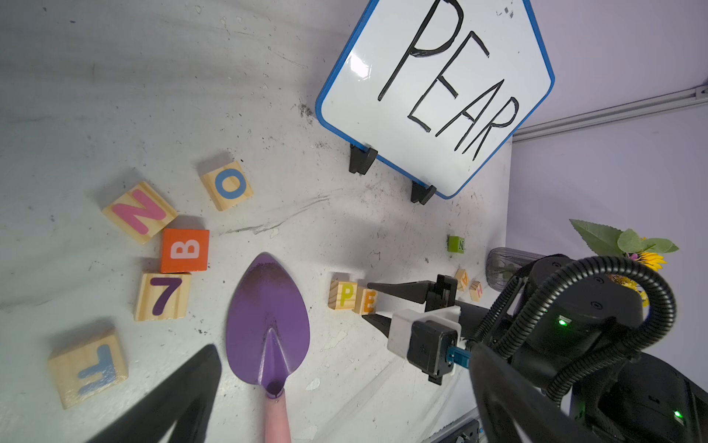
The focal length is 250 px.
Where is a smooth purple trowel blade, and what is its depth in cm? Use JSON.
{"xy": [266, 320], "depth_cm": 21.5}
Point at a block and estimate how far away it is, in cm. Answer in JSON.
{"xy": [141, 213], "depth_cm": 16.7}
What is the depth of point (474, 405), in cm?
56.1
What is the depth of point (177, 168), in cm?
19.2
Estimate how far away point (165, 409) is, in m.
0.067
